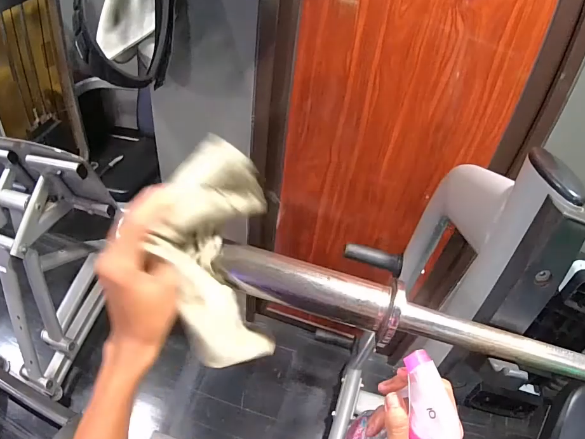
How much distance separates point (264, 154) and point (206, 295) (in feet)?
2.54

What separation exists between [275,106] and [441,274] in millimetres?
721

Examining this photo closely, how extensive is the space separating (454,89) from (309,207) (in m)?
0.58

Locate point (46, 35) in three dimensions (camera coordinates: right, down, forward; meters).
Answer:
(-1.251, -1.004, 1.567)

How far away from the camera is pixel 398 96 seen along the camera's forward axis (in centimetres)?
87.1

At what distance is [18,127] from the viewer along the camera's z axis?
5.242 feet

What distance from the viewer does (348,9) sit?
2.534 feet

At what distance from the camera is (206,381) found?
4.804 ft

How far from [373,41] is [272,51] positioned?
0.23 metres

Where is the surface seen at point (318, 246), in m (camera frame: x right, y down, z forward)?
(0.087, 0.090, 1.283)

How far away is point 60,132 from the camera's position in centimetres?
191.7

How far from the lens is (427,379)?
264 mm

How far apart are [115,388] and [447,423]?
0.28 m

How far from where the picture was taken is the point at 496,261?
0.40m

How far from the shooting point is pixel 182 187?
302 millimetres

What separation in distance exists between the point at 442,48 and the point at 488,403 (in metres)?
1.12

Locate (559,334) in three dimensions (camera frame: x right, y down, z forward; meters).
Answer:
(0.860, 0.337, 0.995)

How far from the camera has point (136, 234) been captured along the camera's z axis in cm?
29.0
